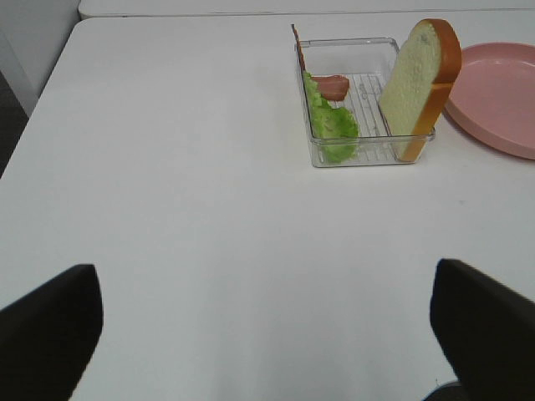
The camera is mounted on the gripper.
Q: How should I move — left/right, up/down — so the gripper aims at the orange crust @ (450, 63) (centimeters)? Roughly is fine.
A: Right 18 cm, up 4 cm
Q: where's the slice @ (426, 70) from the tool tip, lateral vertical and depth
I need it in centimeters. Roughly is fine.
A: Right 16 cm, up 3 cm, forward 32 cm
Q: How far in front of the end effector tip, along its axis, is the orange crust @ (450, 63) (centimeters)? Roughly is fine.
A: 30 cm
